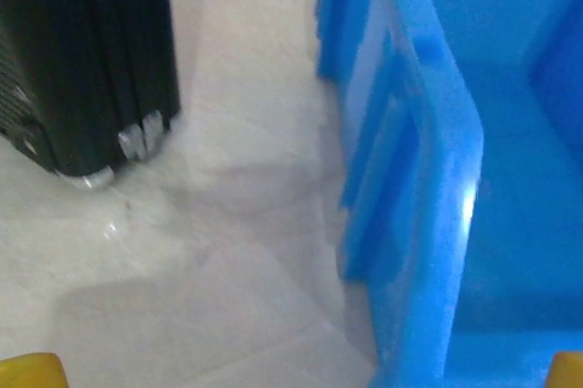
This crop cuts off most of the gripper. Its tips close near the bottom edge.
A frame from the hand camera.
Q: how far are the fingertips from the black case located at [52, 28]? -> 13 centimetres.
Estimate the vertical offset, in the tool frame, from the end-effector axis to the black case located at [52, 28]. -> Up: 6 centimetres.
